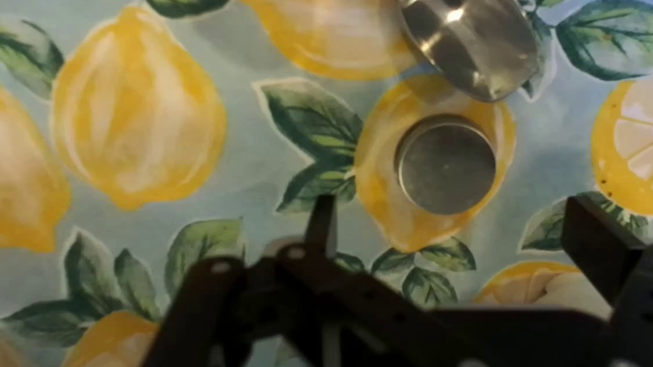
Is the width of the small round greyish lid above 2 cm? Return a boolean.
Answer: True
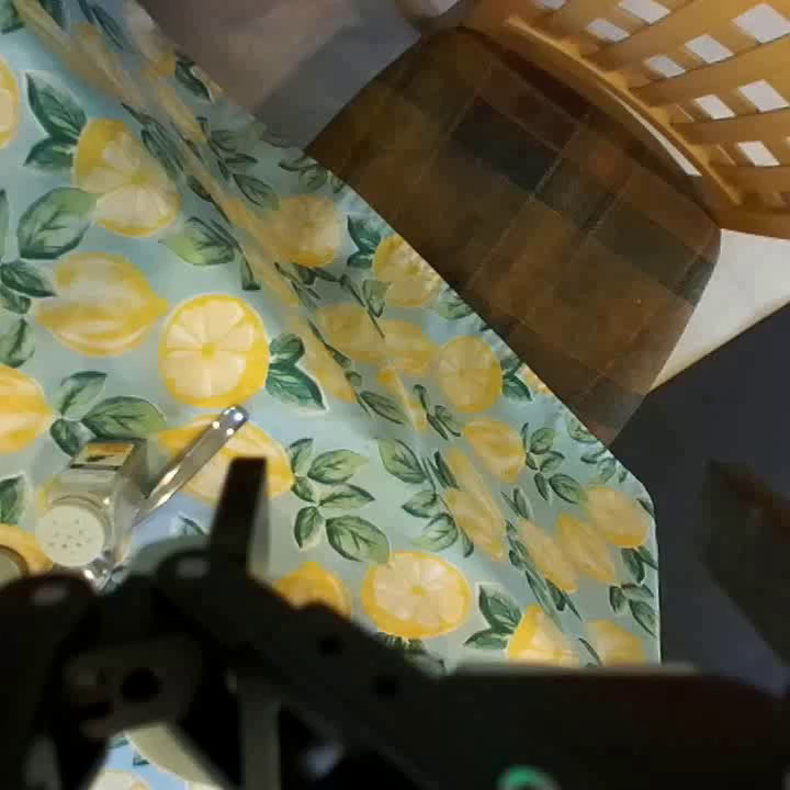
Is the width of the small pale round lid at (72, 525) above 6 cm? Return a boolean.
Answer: False
